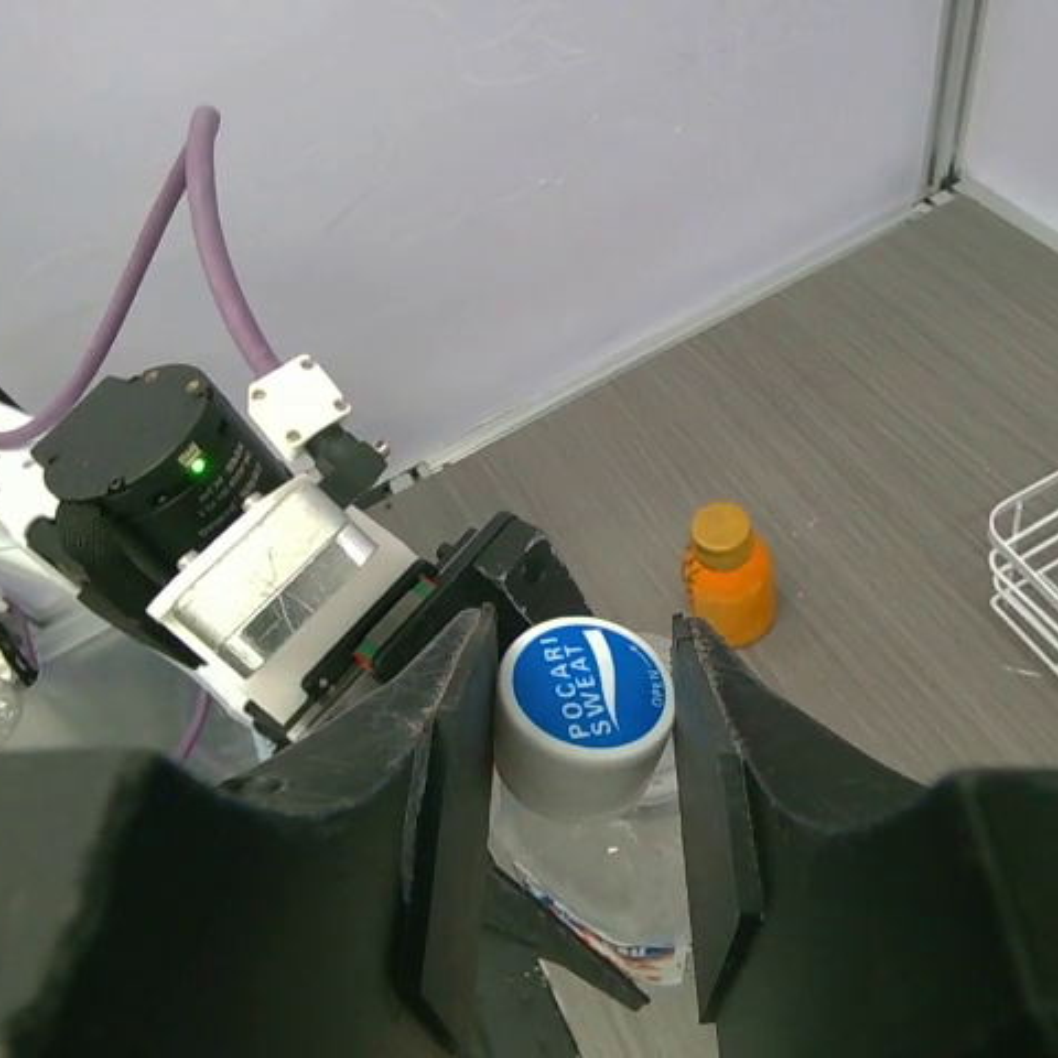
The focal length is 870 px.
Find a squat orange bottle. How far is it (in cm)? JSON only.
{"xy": [726, 571], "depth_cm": 56.4}
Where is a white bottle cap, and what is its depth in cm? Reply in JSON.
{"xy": [585, 717], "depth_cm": 12.2}
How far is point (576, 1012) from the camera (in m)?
0.516
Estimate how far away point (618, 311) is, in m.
0.863
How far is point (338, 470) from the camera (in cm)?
20.5
